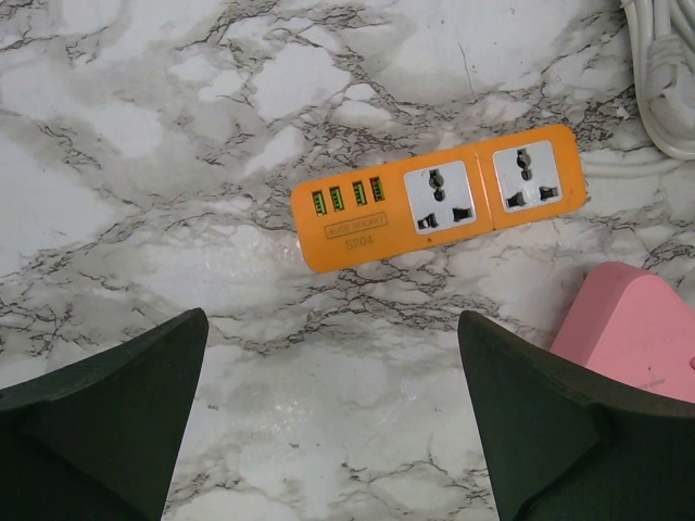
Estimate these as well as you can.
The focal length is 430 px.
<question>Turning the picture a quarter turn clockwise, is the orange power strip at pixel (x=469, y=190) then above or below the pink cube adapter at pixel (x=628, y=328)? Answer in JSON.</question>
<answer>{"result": "above"}</answer>
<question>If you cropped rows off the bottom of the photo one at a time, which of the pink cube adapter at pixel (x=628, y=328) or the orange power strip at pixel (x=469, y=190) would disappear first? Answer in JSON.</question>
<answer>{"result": "the pink cube adapter"}</answer>
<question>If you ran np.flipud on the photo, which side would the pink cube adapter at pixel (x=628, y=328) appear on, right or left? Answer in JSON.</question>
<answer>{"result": "right"}</answer>
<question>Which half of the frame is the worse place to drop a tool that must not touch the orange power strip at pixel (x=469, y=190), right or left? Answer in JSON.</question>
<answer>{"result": "right"}</answer>
